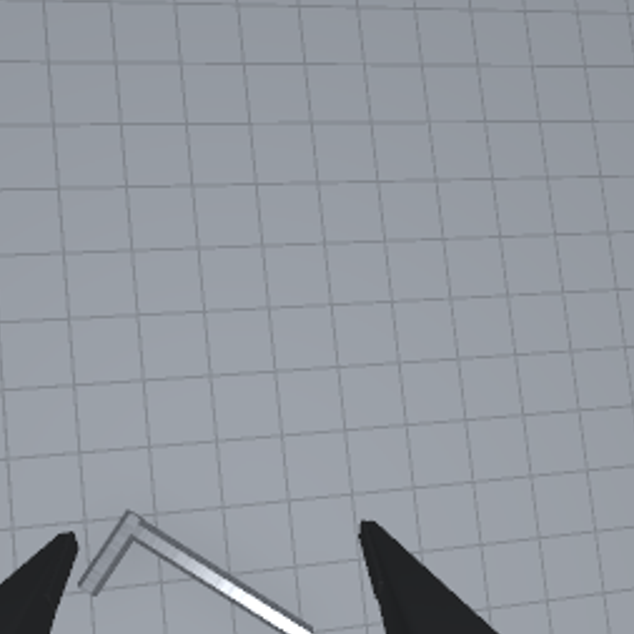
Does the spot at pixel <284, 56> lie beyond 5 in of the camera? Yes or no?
yes

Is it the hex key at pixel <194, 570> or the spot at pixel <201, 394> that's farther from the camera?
spot at pixel <201, 394>

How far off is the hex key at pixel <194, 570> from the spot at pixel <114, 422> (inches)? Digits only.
2.3

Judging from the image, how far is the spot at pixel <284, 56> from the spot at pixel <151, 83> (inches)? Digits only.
2.1

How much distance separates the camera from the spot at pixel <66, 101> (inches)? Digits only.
8.0

